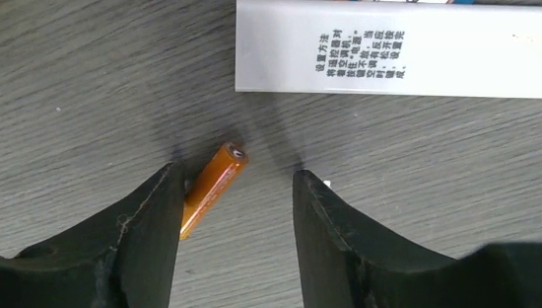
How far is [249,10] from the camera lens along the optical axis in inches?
4.60

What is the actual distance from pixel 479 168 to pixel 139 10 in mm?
128

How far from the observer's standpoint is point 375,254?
0.08 metres

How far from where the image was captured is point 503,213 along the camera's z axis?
0.17 metres

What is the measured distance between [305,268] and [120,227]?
56 mm

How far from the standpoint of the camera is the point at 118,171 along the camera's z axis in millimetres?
151

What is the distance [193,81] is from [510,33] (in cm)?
9.5

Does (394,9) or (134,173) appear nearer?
(394,9)

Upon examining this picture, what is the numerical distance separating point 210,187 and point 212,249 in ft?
0.13

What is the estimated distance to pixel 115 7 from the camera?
0.12 m

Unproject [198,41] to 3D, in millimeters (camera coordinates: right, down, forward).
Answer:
(-22, -34, 126)

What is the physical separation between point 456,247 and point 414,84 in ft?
0.27

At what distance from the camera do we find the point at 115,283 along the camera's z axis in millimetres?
74

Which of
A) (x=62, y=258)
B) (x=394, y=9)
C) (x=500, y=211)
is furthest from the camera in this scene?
(x=500, y=211)

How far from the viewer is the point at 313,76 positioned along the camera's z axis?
0.13 metres

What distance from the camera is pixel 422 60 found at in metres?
0.13

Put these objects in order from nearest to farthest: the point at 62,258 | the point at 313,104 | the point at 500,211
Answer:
the point at 62,258, the point at 313,104, the point at 500,211

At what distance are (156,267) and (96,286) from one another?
0.04 metres

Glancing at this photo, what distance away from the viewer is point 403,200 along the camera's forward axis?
6.46 inches

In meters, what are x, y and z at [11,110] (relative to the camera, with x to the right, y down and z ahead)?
(-0.086, -0.014, 0.135)

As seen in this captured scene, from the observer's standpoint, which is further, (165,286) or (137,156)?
(137,156)

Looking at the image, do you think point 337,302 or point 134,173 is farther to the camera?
point 134,173

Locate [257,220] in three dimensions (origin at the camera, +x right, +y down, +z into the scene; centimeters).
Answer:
(-0.5, 2.5, 16.6)
